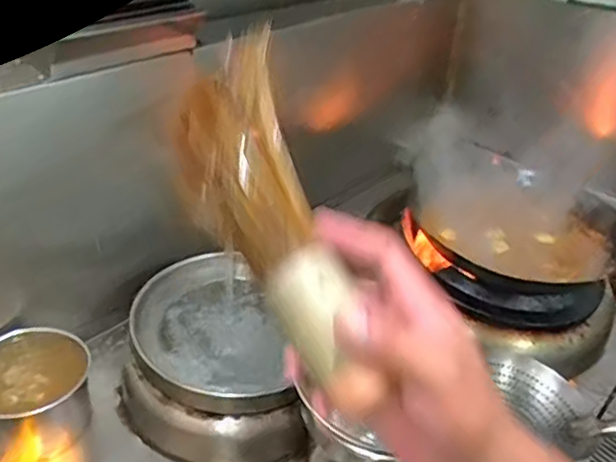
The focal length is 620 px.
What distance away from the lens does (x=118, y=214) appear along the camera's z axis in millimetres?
1081

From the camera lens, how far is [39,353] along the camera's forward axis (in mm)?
947

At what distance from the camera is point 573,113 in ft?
4.939

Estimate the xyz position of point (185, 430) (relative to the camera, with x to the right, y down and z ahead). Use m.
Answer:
(-0.184, 0.300, 0.926)

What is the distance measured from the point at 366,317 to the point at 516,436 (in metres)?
0.109

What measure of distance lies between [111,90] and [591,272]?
91.8 cm

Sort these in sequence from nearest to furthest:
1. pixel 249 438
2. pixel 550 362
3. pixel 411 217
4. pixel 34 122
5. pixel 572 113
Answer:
1. pixel 249 438
2. pixel 34 122
3. pixel 550 362
4. pixel 411 217
5. pixel 572 113

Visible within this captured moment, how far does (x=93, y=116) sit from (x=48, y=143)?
0.281ft

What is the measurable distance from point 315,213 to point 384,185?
0.933 metres

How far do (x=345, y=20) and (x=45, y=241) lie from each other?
912 mm

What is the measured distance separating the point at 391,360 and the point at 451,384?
0.034 metres

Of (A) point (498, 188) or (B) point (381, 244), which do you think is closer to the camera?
(B) point (381, 244)

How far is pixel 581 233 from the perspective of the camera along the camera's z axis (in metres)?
1.151

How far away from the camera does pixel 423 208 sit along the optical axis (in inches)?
48.77

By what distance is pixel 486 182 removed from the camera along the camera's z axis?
1.116m

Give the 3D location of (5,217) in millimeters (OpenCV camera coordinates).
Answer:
(-500, -22, 1019)

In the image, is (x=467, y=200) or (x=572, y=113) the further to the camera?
(x=572, y=113)

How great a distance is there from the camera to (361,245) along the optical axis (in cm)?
38.7

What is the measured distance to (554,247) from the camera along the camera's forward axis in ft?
3.798

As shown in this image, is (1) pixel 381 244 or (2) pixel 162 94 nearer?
(1) pixel 381 244

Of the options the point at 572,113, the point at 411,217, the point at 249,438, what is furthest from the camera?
the point at 572,113

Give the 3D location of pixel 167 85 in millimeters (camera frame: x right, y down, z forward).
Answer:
(-233, -240, 1020)

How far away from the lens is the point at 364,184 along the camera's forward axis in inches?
53.50
